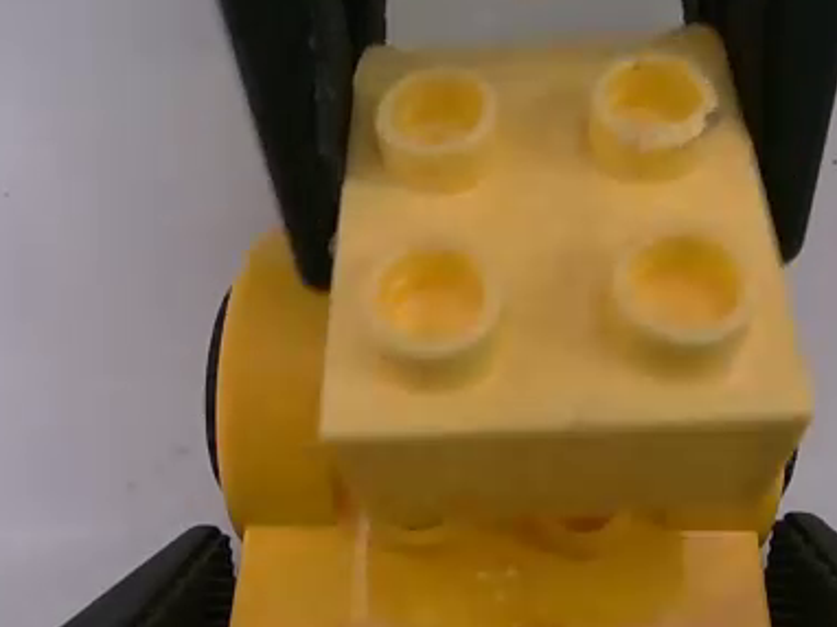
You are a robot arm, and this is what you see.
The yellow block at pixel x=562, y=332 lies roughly 1.8 inches from the fingertips.
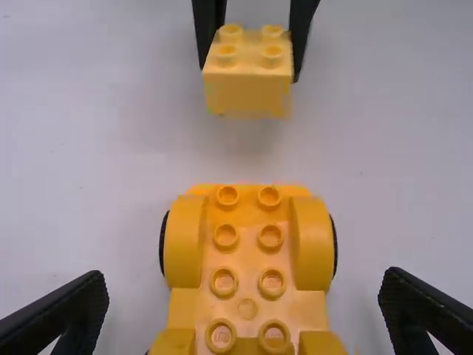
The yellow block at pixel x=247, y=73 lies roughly 2.8 inches from the fingertips.
